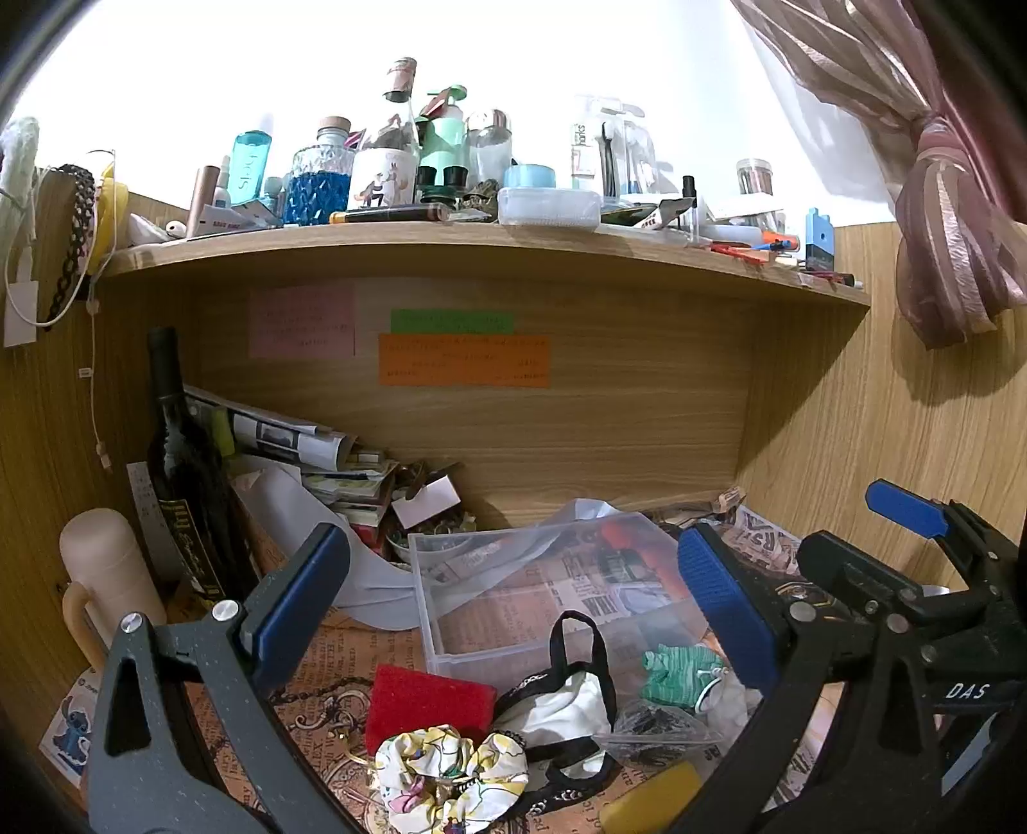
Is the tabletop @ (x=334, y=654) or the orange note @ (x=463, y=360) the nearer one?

The tabletop

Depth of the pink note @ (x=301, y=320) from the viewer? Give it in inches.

16.3 in

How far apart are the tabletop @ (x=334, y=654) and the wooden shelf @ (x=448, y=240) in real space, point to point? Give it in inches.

13.5 in

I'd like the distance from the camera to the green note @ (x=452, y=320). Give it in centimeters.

44.5 cm

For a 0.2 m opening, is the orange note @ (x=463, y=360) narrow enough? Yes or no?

Yes

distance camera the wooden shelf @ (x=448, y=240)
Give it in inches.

8.9 in

